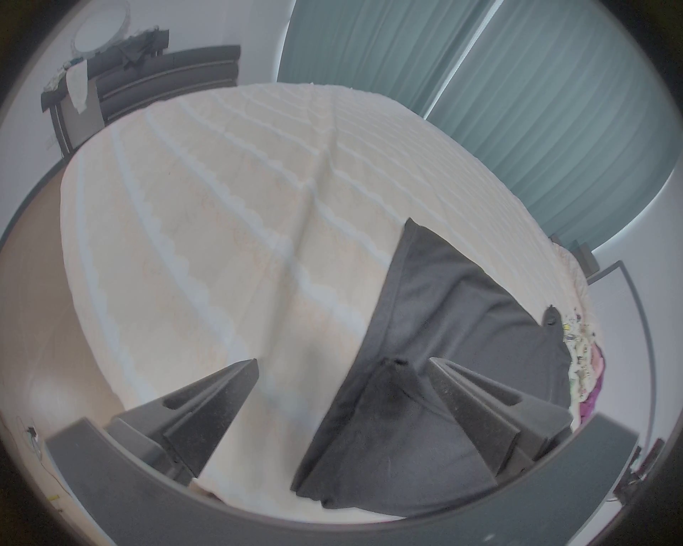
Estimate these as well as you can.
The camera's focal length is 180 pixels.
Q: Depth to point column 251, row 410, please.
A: 9.4 centimeters.
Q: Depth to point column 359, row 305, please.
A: 15.4 centimeters.
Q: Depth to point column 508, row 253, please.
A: 32.8 centimeters.
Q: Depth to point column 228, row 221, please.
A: 14.9 centimeters.
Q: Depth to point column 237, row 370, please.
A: 7.5 centimeters.
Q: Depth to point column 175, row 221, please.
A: 13.0 centimeters.
